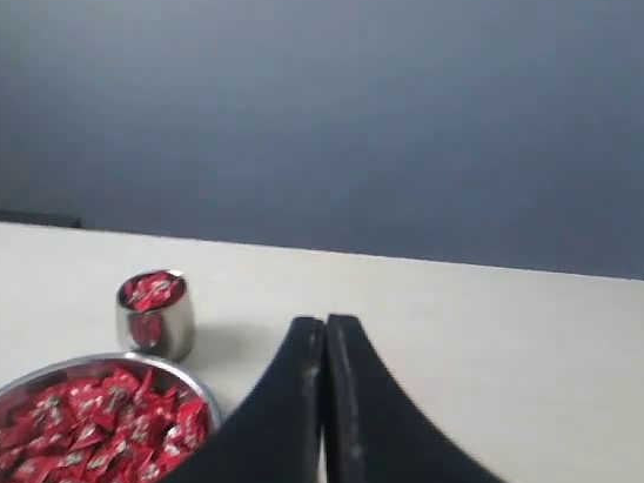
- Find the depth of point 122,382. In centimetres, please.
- 54.2 centimetres
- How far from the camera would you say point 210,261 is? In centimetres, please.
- 74.1 centimetres
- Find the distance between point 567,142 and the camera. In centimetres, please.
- 88.0 centimetres
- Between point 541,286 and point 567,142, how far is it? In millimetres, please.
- 299 millimetres
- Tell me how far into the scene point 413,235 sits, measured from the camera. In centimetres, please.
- 102.0 centimetres
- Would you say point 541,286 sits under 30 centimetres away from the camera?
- nope
